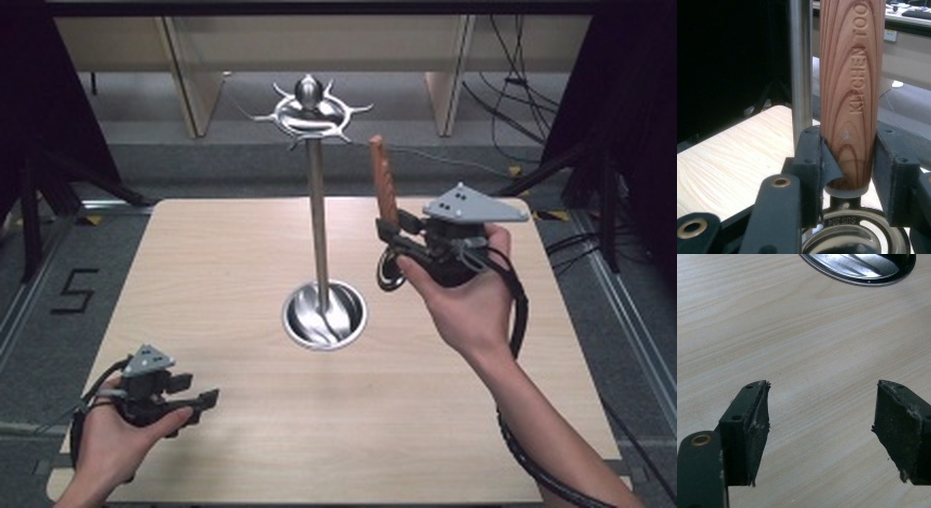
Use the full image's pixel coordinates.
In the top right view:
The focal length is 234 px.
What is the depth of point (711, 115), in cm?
135.4
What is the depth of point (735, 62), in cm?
133.9
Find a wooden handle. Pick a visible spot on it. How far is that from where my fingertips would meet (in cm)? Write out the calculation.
Where the fingertips would meet: pixel (843, 147), depth ≈ 11.2 cm
Wooden handle: pixel (850, 92), depth ≈ 8.7 cm
Ahead = object depth − fingertip depth = 8.7 − 11.2 = -2.5 cm
Right of the fingertips ≈ 0.1 cm
Down from the fingertips ≈ -2.2 cm
Total distance = √(ahead² + right² + down²) = √((-2.5)² + 0.1² + (-2.2)²) = 3.3 cm
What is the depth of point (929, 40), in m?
1.79
